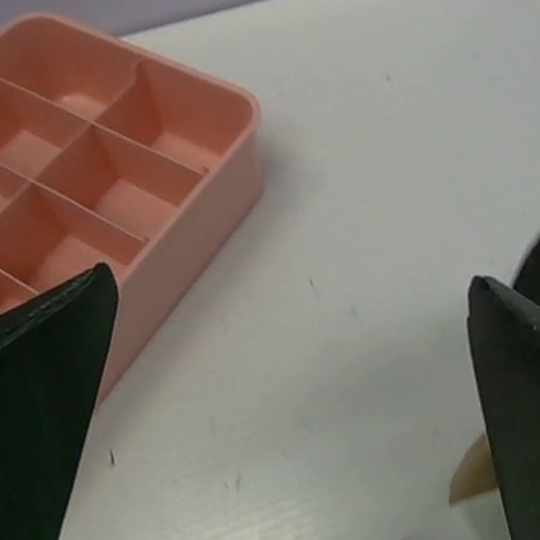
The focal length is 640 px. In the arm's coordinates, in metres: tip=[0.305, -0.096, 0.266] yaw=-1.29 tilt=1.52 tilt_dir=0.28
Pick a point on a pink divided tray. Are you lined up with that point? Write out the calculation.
Pink divided tray: pixel (68, 151)
Going straight down, the gripper lands at: (334, 515)
Error right in the image ≈ -0.180 m
Error up in the image ≈ 0.217 m
Image right, in the arm's axes = (cos(yaw), sin(yaw)) = (cos(-1.29), sin(-1.29)) = (0.277, -0.961)
Image up, in the arm's axes = (-sin(yaw), cos(yaw)) = (0.961, 0.277)
Move = error right × image right + error up × image up = -0.180 × (0.277, -0.961) + 0.217 × (0.961, 0.277) = (0.159, 0.233) m
Goal = tip + move = (0.305, -0.096) + (0.159, 0.233) = (0.464, 0.137) m
Distance to move = √(0.159² + 0.233²) = 0.282 m
Lined up (within 0.02 m)? 0.282 ≥ 0.02, so no
